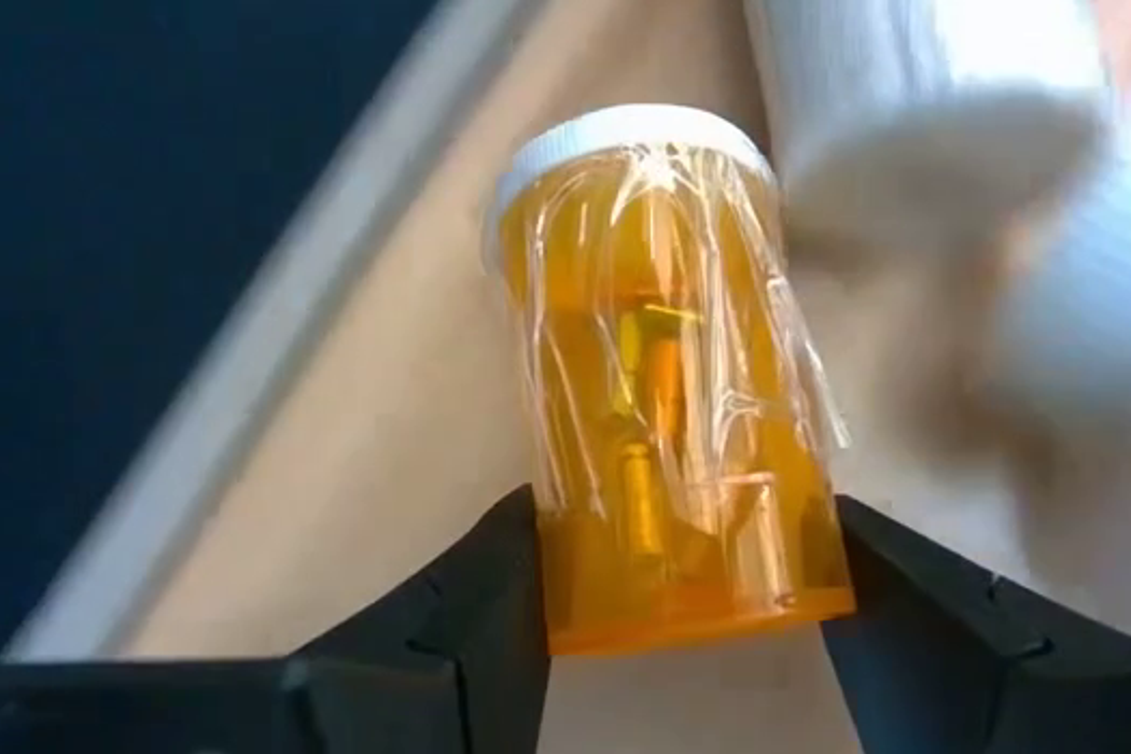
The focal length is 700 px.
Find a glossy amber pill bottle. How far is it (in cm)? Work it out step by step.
Pixel: (671, 388)
Endpoints: (627, 106), (713, 635)
Size in pixels = sqrt((713 - 627)^2 + (635 - 106)^2) = 536 px
Physical size: about 6.7 cm
Depth = focal length * physical size / size in pixels = 700 * 6.7 / 536 = 8.8 cm
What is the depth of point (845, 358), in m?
0.126
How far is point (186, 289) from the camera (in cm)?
15.6
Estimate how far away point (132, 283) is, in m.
0.159
